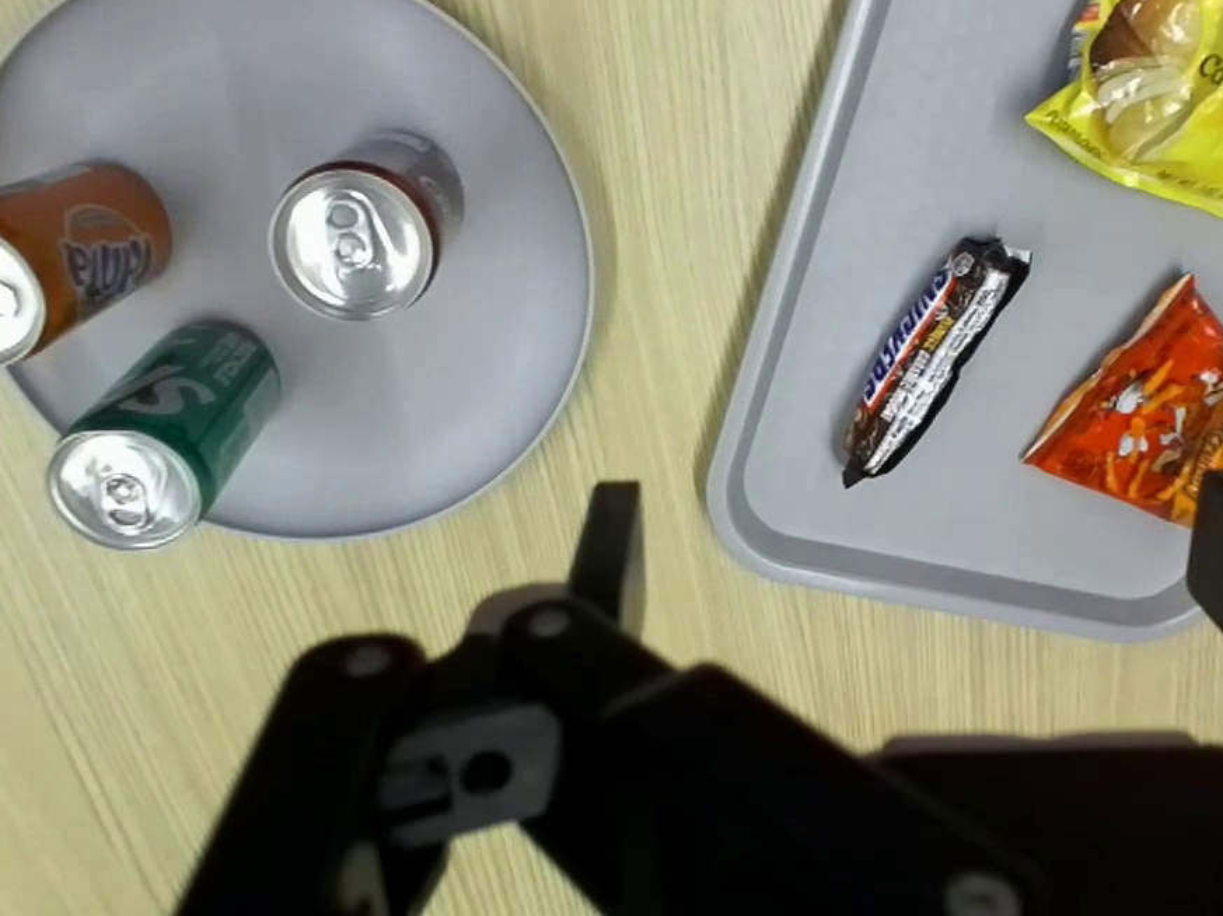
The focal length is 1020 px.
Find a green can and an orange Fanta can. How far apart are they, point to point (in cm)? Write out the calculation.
Green can: pixel (171, 426), depth ≈ 38.1 cm
Orange Fanta can: pixel (31, 257), depth ≈ 34.8 cm
Offset in the image plane ≈ 6.6 cm
Depth offset = 38.1 − 34.8 = 3.3 cm
Straight-line distance = √(offset in the image plane² + depth offset²) = √(6.6² + 3.3²) = 7.4 cm
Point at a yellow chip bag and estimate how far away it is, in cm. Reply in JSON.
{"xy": [1201, 60], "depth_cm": 42.8}
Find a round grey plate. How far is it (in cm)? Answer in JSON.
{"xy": [423, 454], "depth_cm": 49.8}
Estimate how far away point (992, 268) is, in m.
0.463
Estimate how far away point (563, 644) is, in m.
0.108
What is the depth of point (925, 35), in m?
0.449
